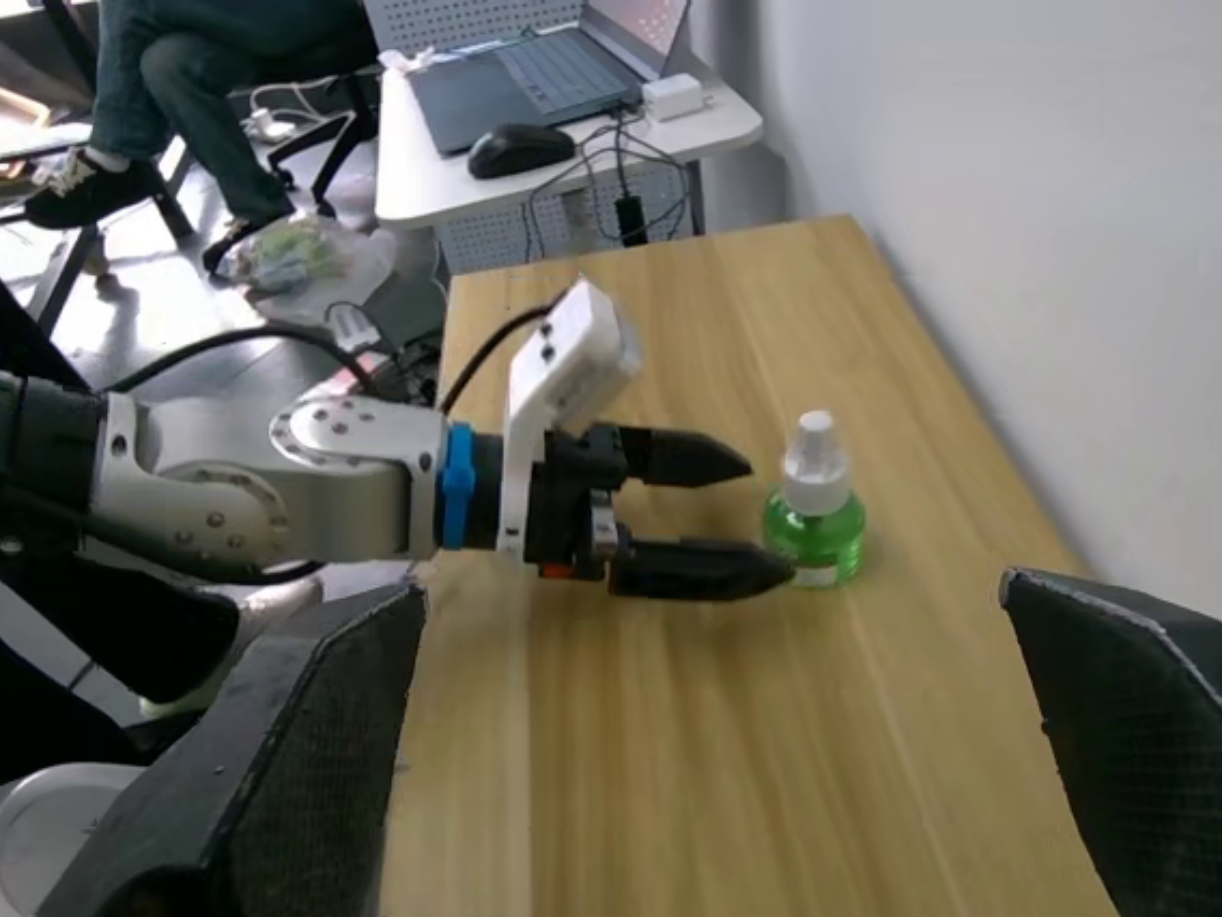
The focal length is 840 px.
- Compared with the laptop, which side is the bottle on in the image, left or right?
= right
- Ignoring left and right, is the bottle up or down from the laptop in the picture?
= down
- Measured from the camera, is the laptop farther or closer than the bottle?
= farther
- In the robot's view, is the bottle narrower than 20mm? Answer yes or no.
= No.
